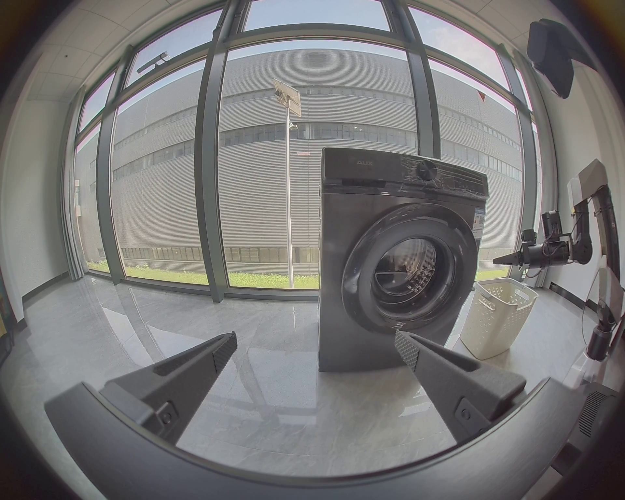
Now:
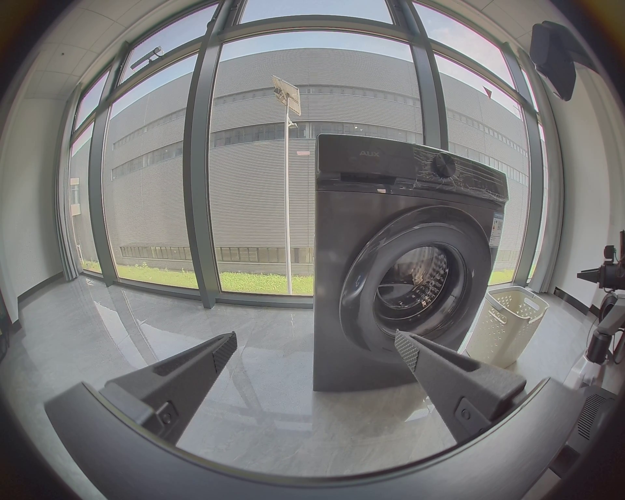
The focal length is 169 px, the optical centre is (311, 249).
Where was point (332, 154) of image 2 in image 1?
[335, 164]
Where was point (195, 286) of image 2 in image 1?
[205, 282]
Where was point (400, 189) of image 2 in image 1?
[390, 191]
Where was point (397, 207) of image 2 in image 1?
[388, 205]
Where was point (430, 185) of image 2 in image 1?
[414, 187]
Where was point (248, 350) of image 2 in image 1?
[257, 338]
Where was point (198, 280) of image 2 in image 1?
[208, 275]
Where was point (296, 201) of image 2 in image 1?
[297, 200]
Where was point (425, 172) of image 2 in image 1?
[410, 176]
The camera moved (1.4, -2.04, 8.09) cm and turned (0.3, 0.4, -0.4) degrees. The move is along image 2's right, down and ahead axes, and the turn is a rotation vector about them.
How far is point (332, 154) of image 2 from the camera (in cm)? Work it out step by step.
Match in image 1: (335, 164)
Lens distortion: too large to triangulate
Depth ≈ 30.7 cm
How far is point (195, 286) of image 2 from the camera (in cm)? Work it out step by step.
Match in image 1: (205, 282)
Lens distortion: too large to triangulate
Depth ≈ 116.5 cm
